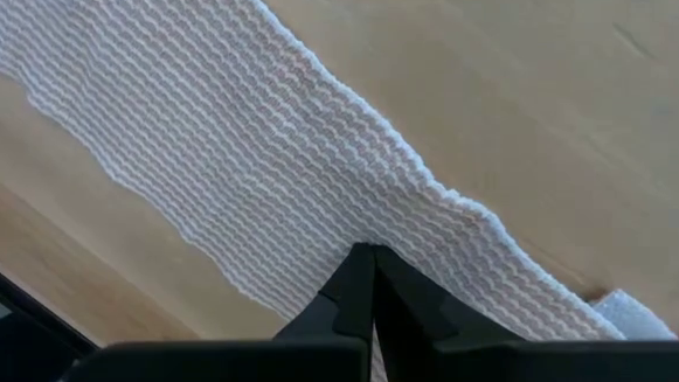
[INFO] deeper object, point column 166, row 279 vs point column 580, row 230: point column 166, row 279
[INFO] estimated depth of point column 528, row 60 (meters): 0.069
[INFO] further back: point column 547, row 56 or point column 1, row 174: point column 1, row 174
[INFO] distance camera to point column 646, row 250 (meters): 0.078
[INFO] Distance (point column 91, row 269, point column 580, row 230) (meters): 0.143
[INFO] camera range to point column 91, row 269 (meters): 0.125
